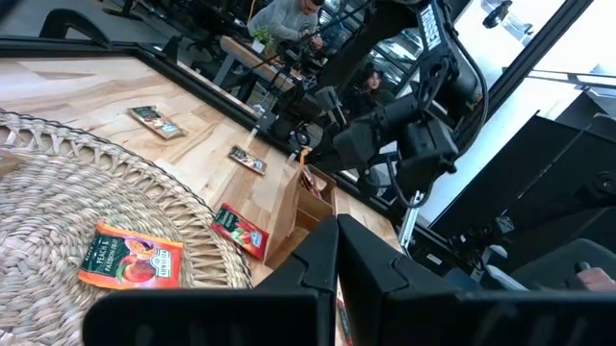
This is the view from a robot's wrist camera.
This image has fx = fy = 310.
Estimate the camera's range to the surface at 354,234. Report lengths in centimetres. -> 8.6 centimetres
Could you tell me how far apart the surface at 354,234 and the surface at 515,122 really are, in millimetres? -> 3320 millimetres
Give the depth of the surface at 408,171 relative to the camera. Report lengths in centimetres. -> 40.4 centimetres
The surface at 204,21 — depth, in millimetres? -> 3309 millimetres
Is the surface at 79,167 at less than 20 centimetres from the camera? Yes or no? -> no
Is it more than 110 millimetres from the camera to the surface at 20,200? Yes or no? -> yes
